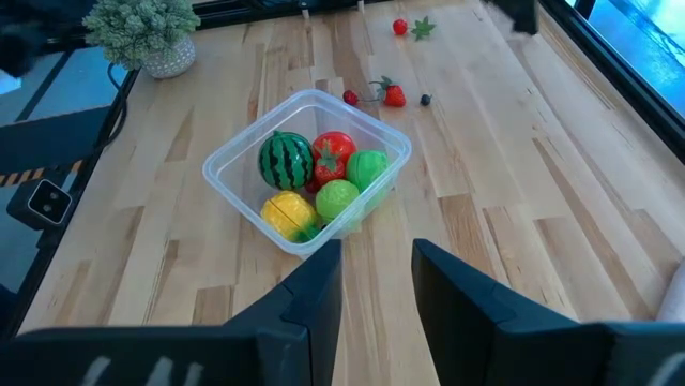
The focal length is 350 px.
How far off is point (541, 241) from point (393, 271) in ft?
0.50

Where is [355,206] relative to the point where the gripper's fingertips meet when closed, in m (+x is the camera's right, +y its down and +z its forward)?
(-0.006, -0.006, 0.224)

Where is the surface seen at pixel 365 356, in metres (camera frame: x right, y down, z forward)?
(0.013, 0.143, 0.309)

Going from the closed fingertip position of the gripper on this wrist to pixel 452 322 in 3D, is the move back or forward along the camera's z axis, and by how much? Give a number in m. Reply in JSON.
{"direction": "back", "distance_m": 0.033}

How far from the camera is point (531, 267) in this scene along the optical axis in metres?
0.34

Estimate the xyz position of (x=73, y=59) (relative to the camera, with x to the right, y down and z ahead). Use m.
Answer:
(-0.559, -0.268, 0.703)

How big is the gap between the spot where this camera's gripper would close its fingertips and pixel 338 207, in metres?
0.24

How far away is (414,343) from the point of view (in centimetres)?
31.2

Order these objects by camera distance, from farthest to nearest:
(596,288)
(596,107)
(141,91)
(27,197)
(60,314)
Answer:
(141,91)
(596,107)
(27,197)
(60,314)
(596,288)

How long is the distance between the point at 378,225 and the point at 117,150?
0.41 meters

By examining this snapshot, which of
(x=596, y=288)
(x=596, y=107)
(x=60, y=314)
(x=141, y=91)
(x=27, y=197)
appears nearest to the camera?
(x=596, y=288)

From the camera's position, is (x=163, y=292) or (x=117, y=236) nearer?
(x=163, y=292)

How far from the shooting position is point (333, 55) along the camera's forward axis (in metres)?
0.61

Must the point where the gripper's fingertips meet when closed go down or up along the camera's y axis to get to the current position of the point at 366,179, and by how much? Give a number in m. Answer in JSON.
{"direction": "up", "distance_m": 0.032}

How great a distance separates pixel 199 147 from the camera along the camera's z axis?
1.642ft

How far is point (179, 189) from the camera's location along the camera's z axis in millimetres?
455

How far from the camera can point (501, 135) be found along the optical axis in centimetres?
44.8

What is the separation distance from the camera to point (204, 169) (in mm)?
377

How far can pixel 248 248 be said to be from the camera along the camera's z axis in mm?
389

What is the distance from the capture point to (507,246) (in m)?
0.36

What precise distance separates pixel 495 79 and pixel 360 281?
14.39 inches

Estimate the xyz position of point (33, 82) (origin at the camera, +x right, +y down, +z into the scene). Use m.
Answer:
(-0.607, -0.212, 0.668)

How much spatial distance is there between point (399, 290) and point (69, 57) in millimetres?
812

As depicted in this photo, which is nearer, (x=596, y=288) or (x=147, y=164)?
(x=596, y=288)

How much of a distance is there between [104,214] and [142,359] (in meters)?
0.49

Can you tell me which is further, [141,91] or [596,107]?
[141,91]

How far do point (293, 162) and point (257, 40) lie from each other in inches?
15.98
